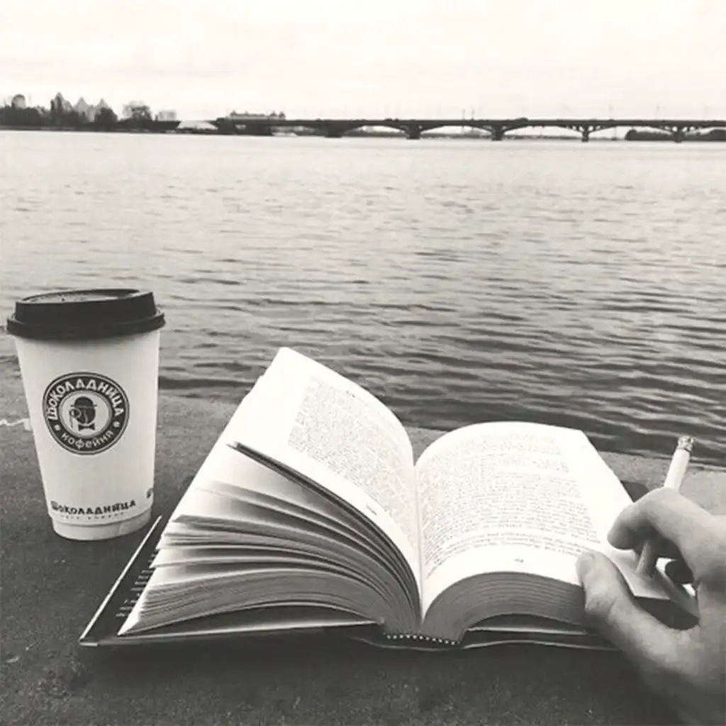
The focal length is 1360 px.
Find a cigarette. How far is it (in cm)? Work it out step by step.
Location: (669, 484)
Edge pixels: (641, 574), (688, 436)
Apparent span = sqrt((688 - 641)^2 + (574 - 436)^2) = 146 px
True span ≈ 7.3 cm
Distance from the camera = focal length * true span / apparent span = 1360 * 7.3 / 146 = 68.0 cm
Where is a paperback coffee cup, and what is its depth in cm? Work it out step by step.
Location: (92, 405)
Edge pixels: (84, 290), (103, 538)
Apparent span = sqrt((103 - 84)^2 + (538 - 290)^2) = 249 px
True span ≈ 13.6 cm
Distance from the camera = focal length * true span / apparent span = 1360 * 13.6 / 249 = 74.3 cm
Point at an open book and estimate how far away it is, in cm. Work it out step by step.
Location: (382, 527)
Edge pixels: (164, 527), (691, 601)
Apparent span = sqrt((691 - 164)^2 + (601 - 527)^2) = 532 px
True span ≈ 25.9 cm
Distance from the camera = focal length * true span / apparent span = 1360 * 25.9 / 532 = 66.2 cm
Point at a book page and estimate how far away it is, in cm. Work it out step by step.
Location: (514, 505)
Edge pixels: (420, 507), (629, 501)
Apparent span = sqrt((629 - 420)^2 + (507 - 501)^2) = 209 px
True span ≈ 11.3 cm
Distance from the camera = focal length * true span / apparent span = 1360 * 11.3 / 209 = 73.5 cm
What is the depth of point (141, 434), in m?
0.765
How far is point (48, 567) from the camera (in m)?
0.744
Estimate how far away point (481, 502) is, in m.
0.726
